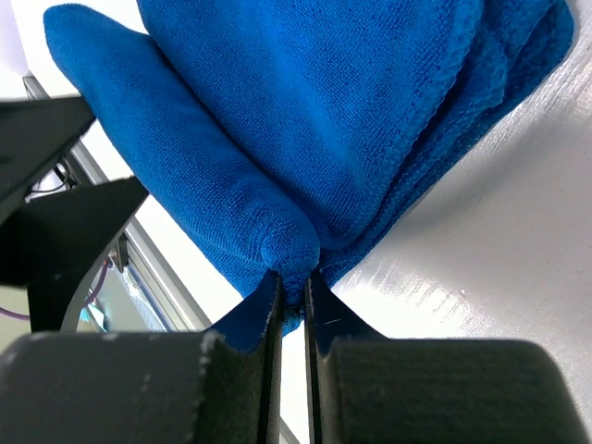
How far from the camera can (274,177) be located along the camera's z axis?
15.7 cm

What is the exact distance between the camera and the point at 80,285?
212mm

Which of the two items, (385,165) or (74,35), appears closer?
(385,165)

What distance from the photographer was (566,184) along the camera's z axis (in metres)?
0.092

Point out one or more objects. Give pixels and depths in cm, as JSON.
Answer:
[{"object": "blue towel", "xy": [305, 120], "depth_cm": 14.3}]

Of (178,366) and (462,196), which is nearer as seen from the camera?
(178,366)

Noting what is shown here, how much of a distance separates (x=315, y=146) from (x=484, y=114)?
0.061 m

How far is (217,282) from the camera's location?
0.274 m

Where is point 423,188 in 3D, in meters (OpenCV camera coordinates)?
(0.042, -0.011, 0.122)

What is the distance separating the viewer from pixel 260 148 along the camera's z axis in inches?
6.31

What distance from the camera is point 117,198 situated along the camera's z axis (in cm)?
23.0

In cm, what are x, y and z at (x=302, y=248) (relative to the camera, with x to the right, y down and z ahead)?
(0.1, 1.0, 13.1)

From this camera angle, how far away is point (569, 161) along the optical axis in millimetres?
90

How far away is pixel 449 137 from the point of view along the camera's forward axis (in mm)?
106

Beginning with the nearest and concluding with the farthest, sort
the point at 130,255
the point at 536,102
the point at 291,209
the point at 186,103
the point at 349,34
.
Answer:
the point at 536,102
the point at 349,34
the point at 291,209
the point at 186,103
the point at 130,255

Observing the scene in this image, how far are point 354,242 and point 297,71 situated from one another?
0.069m

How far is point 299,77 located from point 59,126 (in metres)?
0.102

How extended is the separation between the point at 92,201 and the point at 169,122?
0.111 metres
